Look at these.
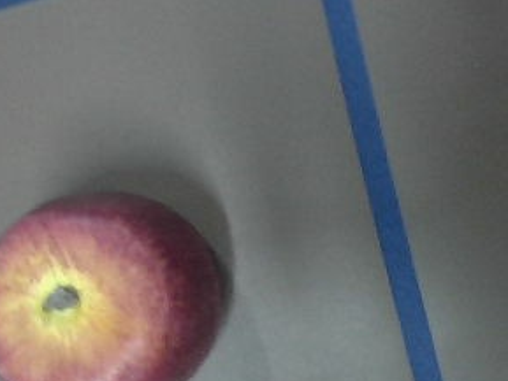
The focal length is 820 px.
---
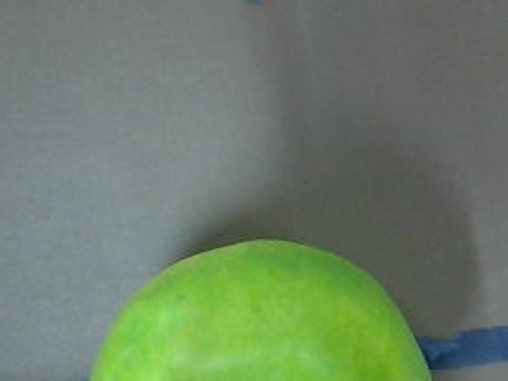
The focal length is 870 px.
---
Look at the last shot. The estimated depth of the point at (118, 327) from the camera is 8 inches.
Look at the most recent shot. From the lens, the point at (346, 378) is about 7 inches away.
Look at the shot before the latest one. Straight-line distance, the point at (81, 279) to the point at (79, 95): 3 inches.
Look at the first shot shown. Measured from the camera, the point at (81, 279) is 10 inches away.
